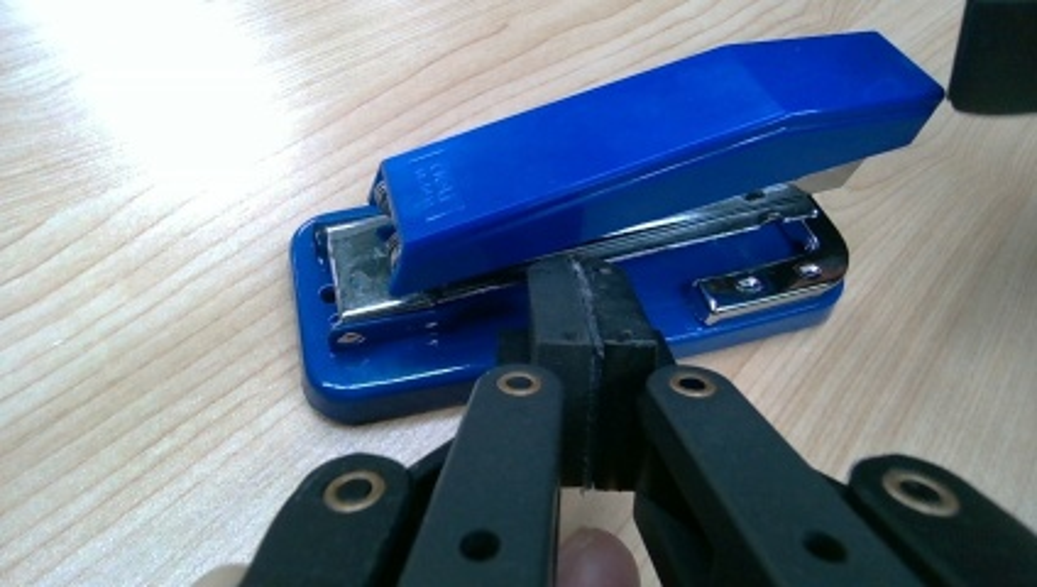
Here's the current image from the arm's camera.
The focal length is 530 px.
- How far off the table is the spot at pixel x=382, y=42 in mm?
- approx. 0 mm
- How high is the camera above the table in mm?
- approx. 108 mm
